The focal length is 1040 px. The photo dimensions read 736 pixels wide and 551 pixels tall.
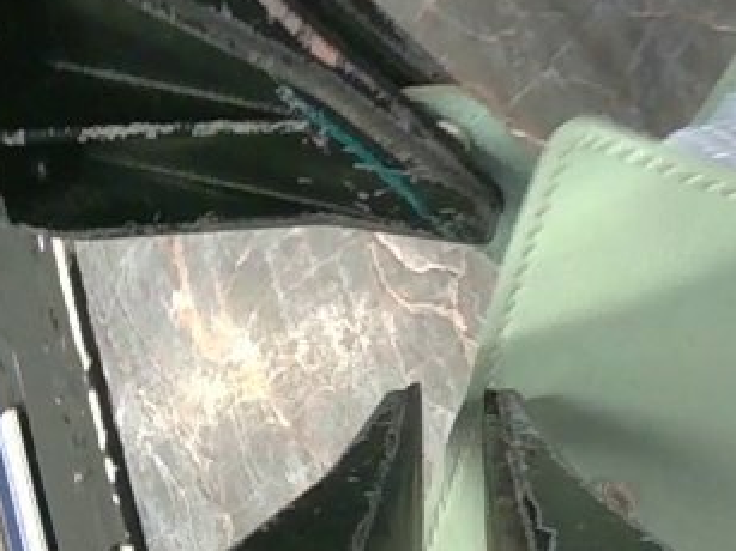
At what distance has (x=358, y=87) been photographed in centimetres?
15.2

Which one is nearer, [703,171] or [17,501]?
[703,171]

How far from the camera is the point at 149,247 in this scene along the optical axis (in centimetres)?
29.2

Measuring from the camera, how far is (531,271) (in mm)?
148

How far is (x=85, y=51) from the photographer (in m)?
0.158

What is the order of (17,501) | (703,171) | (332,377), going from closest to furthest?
(703,171) → (332,377) → (17,501)

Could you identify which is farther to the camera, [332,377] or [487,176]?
[332,377]

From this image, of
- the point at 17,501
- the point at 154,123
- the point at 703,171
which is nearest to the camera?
the point at 703,171

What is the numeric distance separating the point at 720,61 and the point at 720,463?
0.236 feet

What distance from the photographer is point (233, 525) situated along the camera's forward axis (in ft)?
0.886

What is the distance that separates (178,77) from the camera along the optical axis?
0.158 meters

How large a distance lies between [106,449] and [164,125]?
0.570ft

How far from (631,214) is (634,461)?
3.5 centimetres

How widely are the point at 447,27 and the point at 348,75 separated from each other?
0.071m

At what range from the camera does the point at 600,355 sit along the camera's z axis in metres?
0.144

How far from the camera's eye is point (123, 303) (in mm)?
301

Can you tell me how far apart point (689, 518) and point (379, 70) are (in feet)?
0.262

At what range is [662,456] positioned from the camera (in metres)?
0.143

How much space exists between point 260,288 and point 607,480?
13.1 cm

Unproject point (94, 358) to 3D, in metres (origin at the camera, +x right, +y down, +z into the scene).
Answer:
(-0.079, 0.024, 0.313)

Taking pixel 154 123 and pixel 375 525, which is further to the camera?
pixel 154 123

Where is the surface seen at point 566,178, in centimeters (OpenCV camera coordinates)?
(2.8, -1.4, 14.4)

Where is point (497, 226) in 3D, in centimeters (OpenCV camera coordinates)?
(2.2, -0.8, 17.3)
